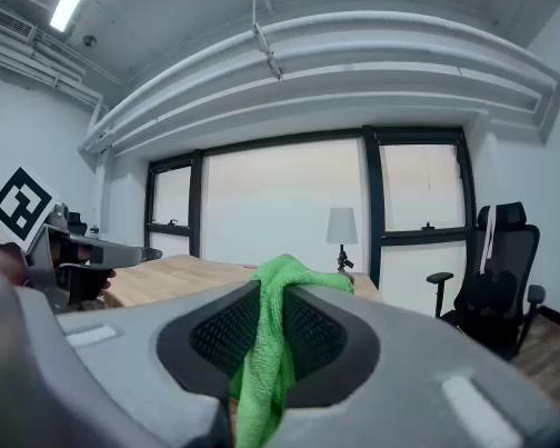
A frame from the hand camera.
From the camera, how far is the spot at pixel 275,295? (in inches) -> The camera is 4.1 inches from the spot at pixel 275,295.
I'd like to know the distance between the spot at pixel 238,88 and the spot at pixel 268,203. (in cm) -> Straight line: 94.7 centimeters.
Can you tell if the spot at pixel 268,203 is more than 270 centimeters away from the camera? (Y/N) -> N
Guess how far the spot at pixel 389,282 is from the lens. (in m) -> It's 1.167 meters away.
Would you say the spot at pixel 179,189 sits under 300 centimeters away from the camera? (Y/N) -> Y
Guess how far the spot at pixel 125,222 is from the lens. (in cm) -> Looks like 161.4 centimeters.
